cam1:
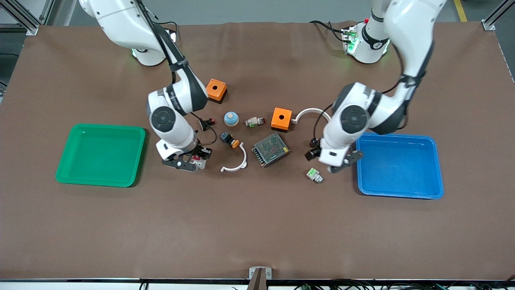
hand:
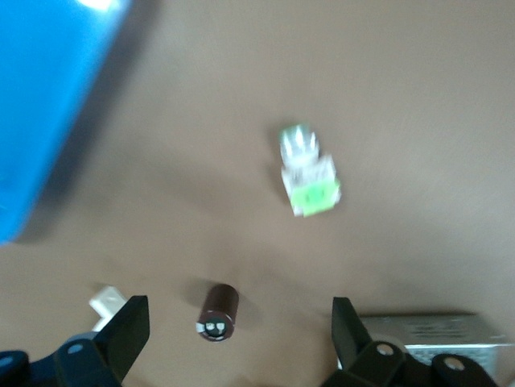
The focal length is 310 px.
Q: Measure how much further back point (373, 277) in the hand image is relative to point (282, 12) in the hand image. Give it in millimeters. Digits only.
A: 47
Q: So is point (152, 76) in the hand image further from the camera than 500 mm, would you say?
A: no
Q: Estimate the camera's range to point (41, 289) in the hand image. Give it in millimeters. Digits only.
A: 286
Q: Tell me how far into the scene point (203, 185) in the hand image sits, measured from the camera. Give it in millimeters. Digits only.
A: 256
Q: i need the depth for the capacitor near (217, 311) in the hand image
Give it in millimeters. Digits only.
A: 242
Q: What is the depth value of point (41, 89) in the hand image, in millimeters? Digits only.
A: 240
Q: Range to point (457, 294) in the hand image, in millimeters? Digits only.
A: 269
